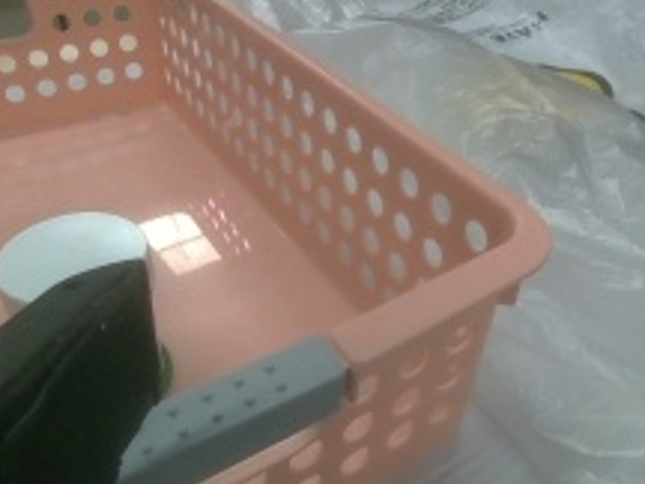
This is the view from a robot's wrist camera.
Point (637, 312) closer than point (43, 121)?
Yes
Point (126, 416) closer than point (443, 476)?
Yes
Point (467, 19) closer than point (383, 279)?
No
